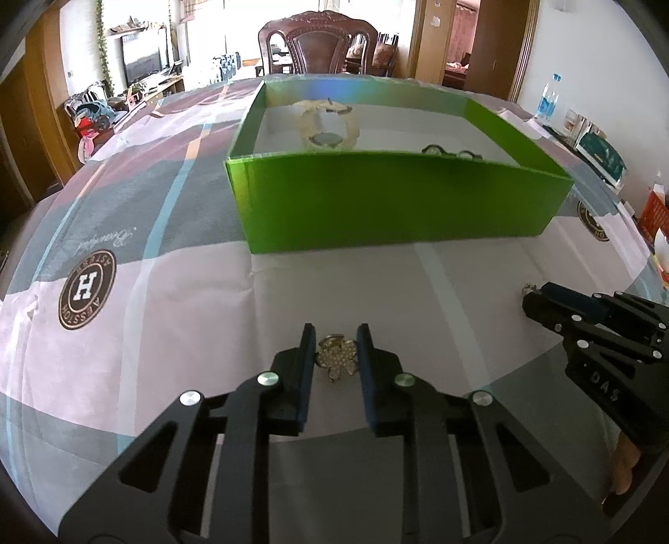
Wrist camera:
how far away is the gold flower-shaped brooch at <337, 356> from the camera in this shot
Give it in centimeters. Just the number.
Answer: 12.2
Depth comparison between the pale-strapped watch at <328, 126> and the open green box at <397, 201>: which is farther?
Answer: pale-strapped watch
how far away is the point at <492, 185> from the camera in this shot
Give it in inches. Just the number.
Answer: 5.6
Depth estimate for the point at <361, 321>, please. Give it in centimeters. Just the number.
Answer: 14.3
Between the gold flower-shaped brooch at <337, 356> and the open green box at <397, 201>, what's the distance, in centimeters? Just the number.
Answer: 9.4
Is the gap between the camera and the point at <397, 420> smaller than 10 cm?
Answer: yes
